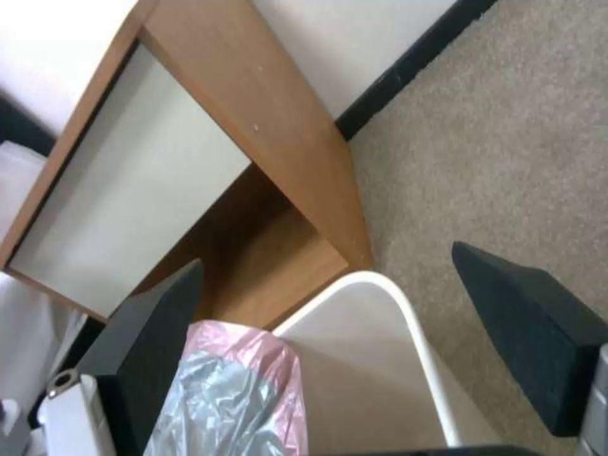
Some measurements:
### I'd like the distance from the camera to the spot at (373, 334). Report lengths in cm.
23.3 cm.

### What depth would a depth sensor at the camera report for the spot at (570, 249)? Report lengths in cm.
37.1 cm.

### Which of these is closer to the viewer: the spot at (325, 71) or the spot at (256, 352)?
The spot at (256, 352).

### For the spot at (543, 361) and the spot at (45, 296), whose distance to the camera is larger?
The spot at (45, 296).

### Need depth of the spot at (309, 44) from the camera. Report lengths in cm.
62.8 cm.

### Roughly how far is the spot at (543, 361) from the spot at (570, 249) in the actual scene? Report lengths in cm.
39.2 cm.

